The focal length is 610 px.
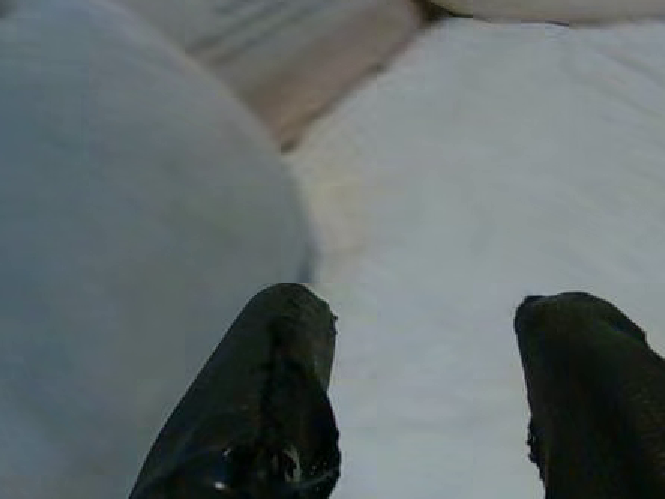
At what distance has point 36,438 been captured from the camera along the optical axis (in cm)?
26.8

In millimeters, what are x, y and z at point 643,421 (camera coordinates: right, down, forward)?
(33, 18, 62)

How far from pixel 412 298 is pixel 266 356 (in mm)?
360

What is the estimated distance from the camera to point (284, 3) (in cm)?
73.6

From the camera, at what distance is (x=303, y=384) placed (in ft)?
0.244

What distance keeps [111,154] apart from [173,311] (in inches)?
3.66

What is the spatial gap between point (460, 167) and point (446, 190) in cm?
4.8

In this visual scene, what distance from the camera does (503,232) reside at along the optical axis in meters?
0.486

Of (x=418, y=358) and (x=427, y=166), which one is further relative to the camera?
(x=427, y=166)

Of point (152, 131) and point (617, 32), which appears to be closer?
point (152, 131)

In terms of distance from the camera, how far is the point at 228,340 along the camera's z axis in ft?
0.266

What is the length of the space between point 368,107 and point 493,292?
0.410 metres

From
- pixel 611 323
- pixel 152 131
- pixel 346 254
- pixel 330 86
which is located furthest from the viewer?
pixel 330 86

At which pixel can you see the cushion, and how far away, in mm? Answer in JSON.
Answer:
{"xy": [62, 349], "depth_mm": 285}

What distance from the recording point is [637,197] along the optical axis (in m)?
0.506

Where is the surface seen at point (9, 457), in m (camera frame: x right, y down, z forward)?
(-0.132, 0.085, 0.258)

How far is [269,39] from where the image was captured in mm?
704

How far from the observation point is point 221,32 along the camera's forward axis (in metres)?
0.631
